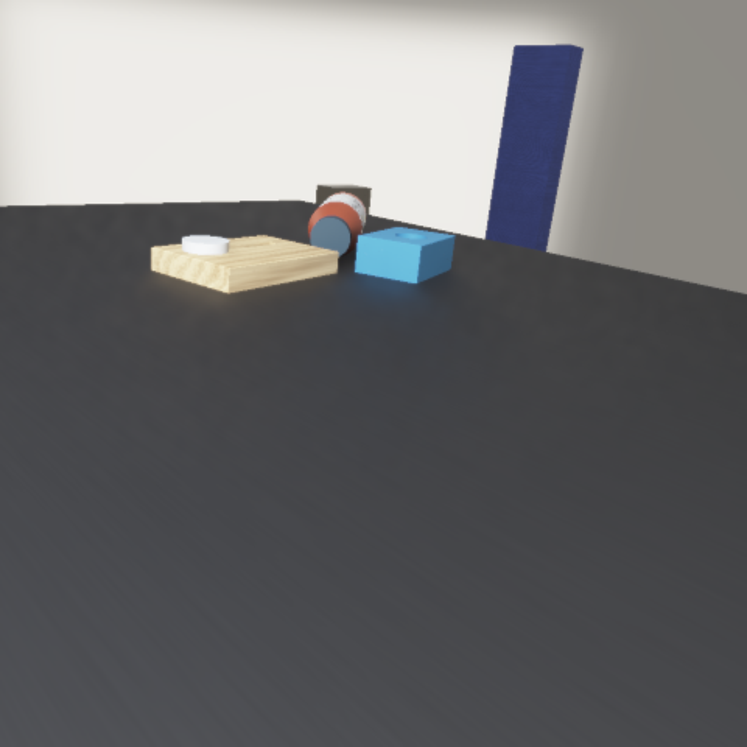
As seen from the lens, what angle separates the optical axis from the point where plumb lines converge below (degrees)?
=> 70
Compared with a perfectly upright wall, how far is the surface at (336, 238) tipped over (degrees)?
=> 0
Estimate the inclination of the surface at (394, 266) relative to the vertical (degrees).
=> 0
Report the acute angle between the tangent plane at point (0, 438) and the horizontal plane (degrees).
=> 0
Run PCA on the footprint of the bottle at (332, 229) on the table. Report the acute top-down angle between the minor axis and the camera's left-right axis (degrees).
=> 0
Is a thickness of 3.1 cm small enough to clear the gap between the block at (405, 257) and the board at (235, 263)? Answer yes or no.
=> no
